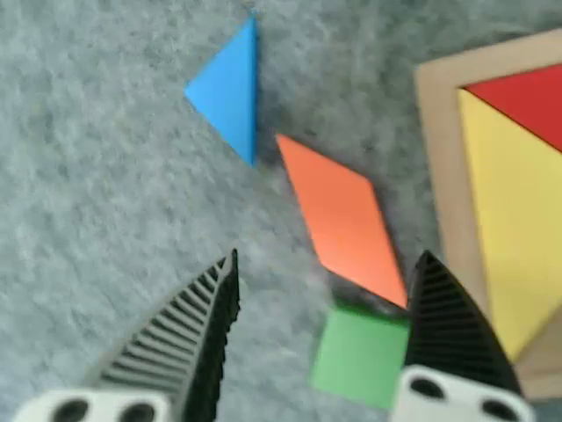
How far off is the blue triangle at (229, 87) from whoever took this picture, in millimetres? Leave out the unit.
134

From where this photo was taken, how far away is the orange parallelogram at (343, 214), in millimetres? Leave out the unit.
136

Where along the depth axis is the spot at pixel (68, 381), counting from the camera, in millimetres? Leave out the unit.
174

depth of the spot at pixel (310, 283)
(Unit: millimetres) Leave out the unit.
152

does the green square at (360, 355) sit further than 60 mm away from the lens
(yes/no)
yes

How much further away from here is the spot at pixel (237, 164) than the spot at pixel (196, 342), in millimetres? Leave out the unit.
59

